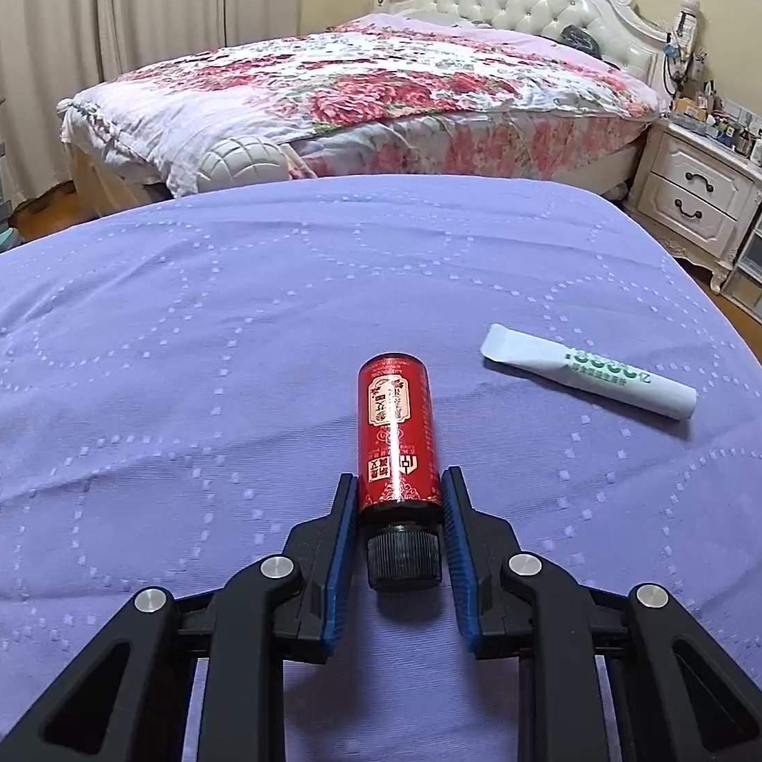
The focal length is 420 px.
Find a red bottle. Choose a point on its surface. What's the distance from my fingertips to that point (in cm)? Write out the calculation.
Where the fingertips would meet: at (398, 491), depth ≈ 13.1 cm
Red bottle: at (399, 479), depth ≈ 10.8 cm
Forward = object depth - fingertip depth = 10.8 - 13.1 = -2.3 cm
Right of the fingertips ≈ 0.0 cm
Down from the fingertips ≈ -0.9 cm
Distance = sqrt(forward^2 + right^2 + down^2) = sqrt((-2.3)^2 + 0.0^2 + (-0.9)^2) = 2.5 cm
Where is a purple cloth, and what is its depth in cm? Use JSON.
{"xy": [123, 405], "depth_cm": 14.6}
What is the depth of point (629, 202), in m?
1.451
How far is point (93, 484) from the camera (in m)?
0.123
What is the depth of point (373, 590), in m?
0.111
